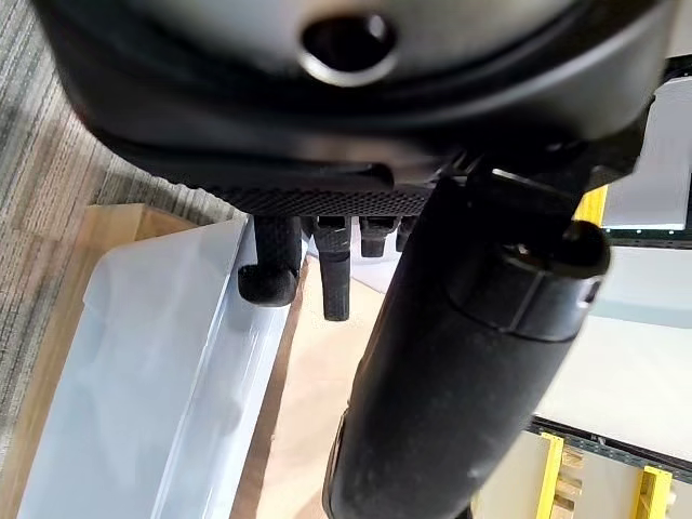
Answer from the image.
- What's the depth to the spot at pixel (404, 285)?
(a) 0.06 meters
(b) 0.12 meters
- a
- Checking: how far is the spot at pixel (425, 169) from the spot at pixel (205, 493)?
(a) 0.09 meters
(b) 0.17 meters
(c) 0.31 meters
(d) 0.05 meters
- b
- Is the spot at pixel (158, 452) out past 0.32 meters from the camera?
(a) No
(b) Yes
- a
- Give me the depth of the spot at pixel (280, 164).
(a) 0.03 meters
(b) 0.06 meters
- b
